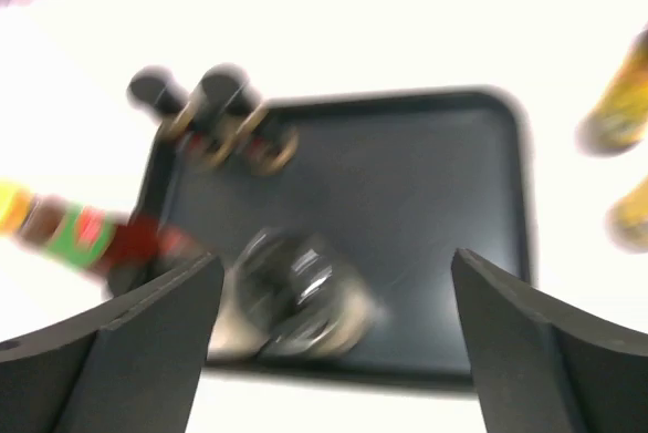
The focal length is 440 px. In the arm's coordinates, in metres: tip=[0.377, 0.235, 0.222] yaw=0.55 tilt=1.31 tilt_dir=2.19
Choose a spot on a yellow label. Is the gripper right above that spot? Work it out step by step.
Yellow label: pixel (647, 76)
Where the gripper would land: (407, 339)
Offset right in the image ≈ 0.166 m
Offset up in the image ≈ 0.135 m
Image right, in the arm's axes = (cos(yaw), sin(yaw)) = (cos(0.55), sin(0.55)) = (0.853, 0.523)
Image up, in the arm's axes = (-sin(yaw), cos(yaw)) = (-0.523, 0.853)
Move = offset right * image right + offset up * image up = 0.166 * (0.853, 0.523) + 0.135 * (-0.523, 0.853) = (0.071, 0.202) m
Goal = tip + move = (0.377, 0.235) + (0.071, 0.202) = (0.448, 0.437) m
Length of the move = sqrt(0.071^2 + 0.202^2) = 0.214 m
Lined up (within 0.02 m)? 0.214 >= 0.02, so no
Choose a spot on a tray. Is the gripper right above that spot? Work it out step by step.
Tray: pixel (406, 179)
Where the gripper would land: (407, 339)
Offset right in the image ≈ 0.007 m
Offset up in the image ≈ 0.130 m
Image right, in the arm's axes = (cos(yaw), sin(yaw)) = (cos(0.55), sin(0.55)) = (0.853, 0.523)
Image up, in the arm's axes = (-sin(yaw), cos(yaw)) = (-0.523, 0.853)
Move = offset right * image right + offset up * image up = 0.007 * (0.853, 0.523) + 0.130 * (-0.523, 0.853) = (-0.062, 0.115) m
Goal = tip + move = (0.377, 0.235) + (-0.062, 0.115) = (0.315, 0.350) m
Length of the move = sqrt((-0.062)^2 + 0.115^2) = 0.131 m
Lined up (within 0.02 m)? 0.131 >= 0.02, so no
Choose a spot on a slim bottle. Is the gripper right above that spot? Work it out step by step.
Slim bottle: pixel (94, 240)
Where the gripper would land: (407, 339)
Offset right in the image ≈ -0.163 m
Offset up in the image ≈ 0.044 m
Image right, in the arm's axes = (cos(yaw), sin(yaw)) = (cos(0.55), sin(0.55)) = (0.853, 0.523)
Image up, in the arm's axes = (-sin(yaw), cos(yaw)) = (-0.523, 0.853)
Move = offset right * image right + offset up * image up = -0.163 * (0.853, 0.523) + 0.044 * (-0.523, 0.853) = (-0.162, -0.048) m
Goal = tip + move = (0.377, 0.235) + (-0.162, -0.048) = (0.215, 0.187) m
Length of the move = sqrt((-0.162)^2 + (-0.048)^2) = 0.169 m
Lined up (within 0.02 m)? 0.169 >= 0.02, so no
